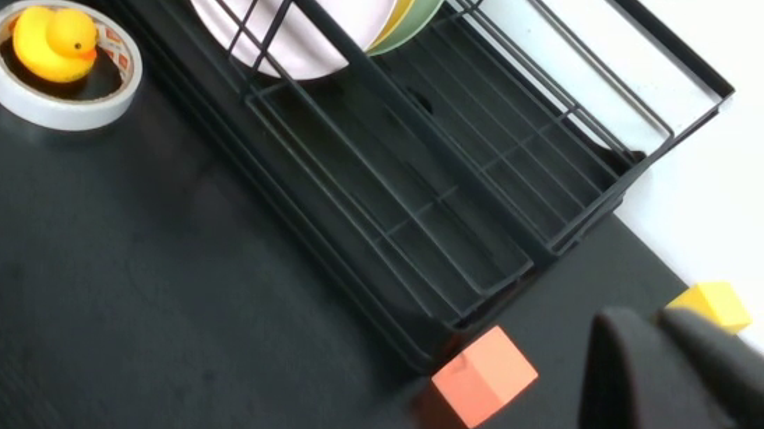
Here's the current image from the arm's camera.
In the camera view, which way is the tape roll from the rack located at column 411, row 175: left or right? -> left
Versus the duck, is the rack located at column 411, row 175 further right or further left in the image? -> right
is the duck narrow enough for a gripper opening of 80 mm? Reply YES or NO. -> YES
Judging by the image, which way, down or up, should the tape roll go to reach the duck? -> up
